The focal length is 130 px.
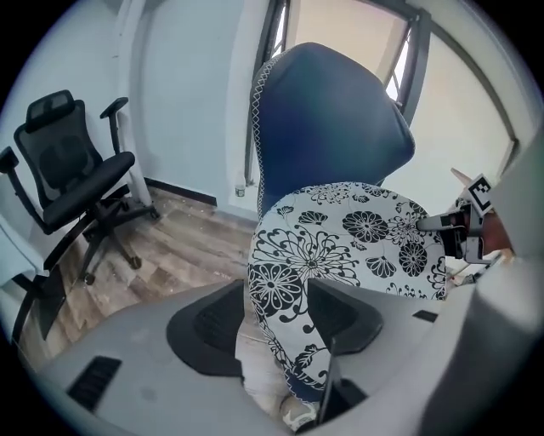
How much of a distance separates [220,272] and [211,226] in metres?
0.277

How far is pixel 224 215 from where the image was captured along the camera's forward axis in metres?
0.735

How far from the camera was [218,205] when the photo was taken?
75.1 centimetres

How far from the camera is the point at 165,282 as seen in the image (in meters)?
0.420

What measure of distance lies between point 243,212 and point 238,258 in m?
0.268

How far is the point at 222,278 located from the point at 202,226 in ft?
1.029

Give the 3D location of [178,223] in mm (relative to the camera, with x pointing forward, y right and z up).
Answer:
(640, -544, -38)

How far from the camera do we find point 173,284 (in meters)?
0.423

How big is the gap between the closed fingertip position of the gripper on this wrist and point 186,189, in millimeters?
902

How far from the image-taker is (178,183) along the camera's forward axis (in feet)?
2.480

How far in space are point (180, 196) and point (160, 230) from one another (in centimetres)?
30.8

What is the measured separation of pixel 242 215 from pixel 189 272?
40.6cm

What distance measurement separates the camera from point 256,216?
2.331ft

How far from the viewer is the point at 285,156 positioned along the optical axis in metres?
0.221

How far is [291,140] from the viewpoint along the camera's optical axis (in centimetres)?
20.1

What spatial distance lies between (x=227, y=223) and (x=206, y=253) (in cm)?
20.2

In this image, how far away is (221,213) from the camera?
743mm

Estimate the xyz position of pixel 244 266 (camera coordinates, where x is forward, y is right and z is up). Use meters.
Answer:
(0.534, -0.124, -0.219)

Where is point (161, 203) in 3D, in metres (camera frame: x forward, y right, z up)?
(0.723, -0.766, 0.090)
